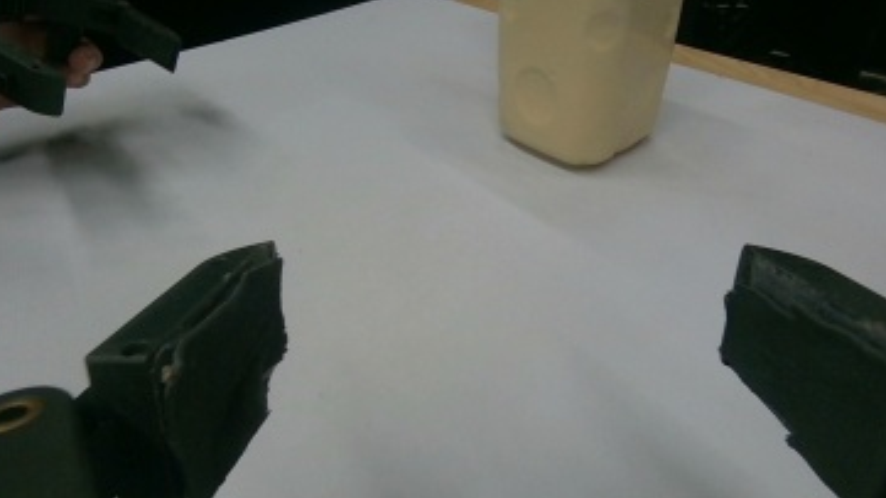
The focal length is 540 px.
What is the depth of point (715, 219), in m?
0.278
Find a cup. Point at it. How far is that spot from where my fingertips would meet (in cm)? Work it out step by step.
Where the fingertips would meet: at (490, 273), depth ≈ 11.2 cm
Cup: at (590, 50), depth ≈ 26.9 cm
Forward = object depth − fingertip depth = 26.9 − 11.2 = 15.7 cm
Right of the fingertips ≈ 6.3 cm
Down from the fingertips ≈ -10.4 cm
Distance = √(forward² + right² + down²) = √(15.7² + 6.3² + (-10.4)²) = 19.9 cm
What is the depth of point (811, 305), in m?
0.072
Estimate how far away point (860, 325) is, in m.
0.065
